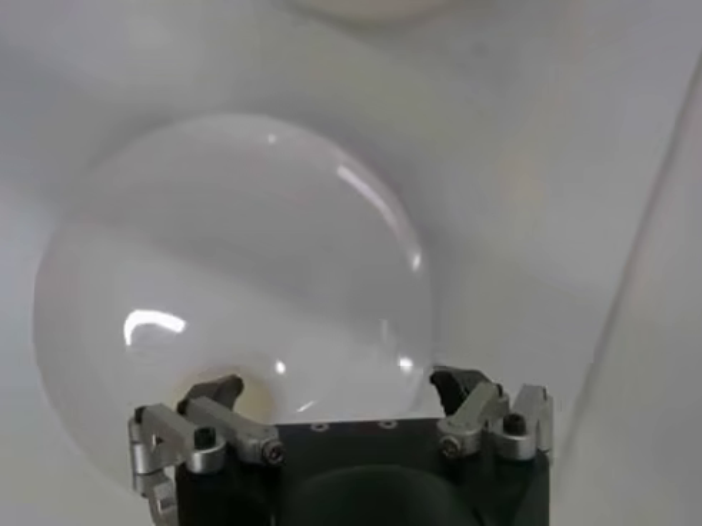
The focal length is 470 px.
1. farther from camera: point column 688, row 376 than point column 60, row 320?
Yep.
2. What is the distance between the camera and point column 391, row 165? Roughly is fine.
422 mm.
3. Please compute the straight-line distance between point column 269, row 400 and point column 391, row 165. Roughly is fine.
229 mm.
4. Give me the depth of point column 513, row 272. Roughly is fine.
450 mm.
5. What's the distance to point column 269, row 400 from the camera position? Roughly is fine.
390 mm.
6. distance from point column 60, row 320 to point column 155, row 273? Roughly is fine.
80 mm.
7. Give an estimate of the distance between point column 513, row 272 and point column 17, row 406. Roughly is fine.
438 mm.
